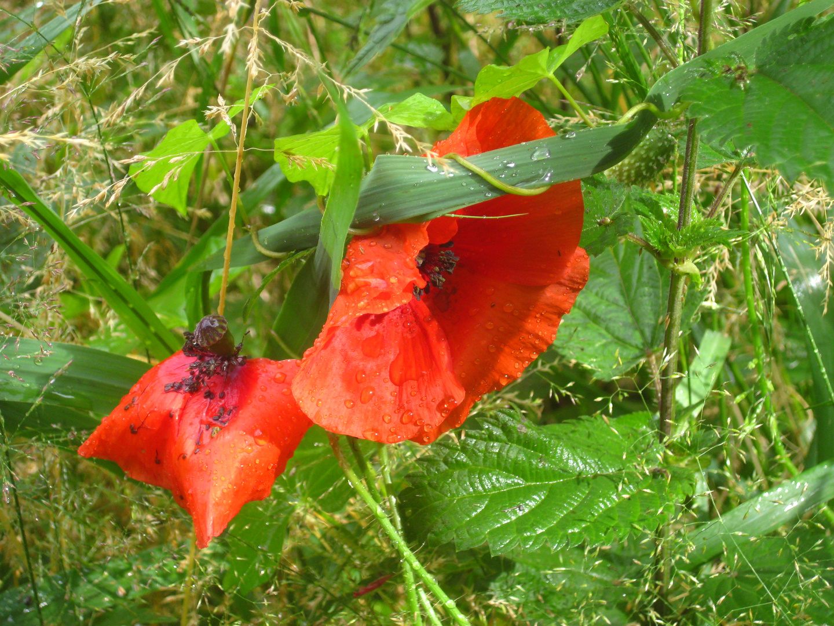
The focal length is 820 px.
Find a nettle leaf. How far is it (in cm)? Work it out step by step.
Position in the image: (540, 484)
Edge pixels: (402, 497), (682, 476)
Size in the image = sqrt((682 - 402)^2 + (497 - 476)^2) = 281 px
Real size: about 7.3 cm
Depth = focal length * real size / size in the image = 820 * 7.3 / 281 = 21.3 cm
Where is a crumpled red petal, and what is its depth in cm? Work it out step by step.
Position in the image: (205, 437)
Edge pixels: (79, 452), (308, 422)
Size in the image = sqrt((308 - 79)^2 + (452 - 422)^2) = 231 px
Real size: about 5.2 cm
Depth = focal length * real size / size in the image = 820 * 5.2 / 231 = 18.5 cm
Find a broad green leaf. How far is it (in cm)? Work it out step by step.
Position in the image: (449, 192)
Edge pixels: (202, 265), (653, 122)
Size in the image = sqrt((653 - 202)^2 + (265 - 122)^2) = 473 px
Real size: about 9.8 cm
Depth = focal length * real size / size in the image = 820 * 9.8 / 473 = 17.0 cm
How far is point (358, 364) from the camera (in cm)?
17.1
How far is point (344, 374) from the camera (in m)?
0.170
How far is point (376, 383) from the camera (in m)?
0.170
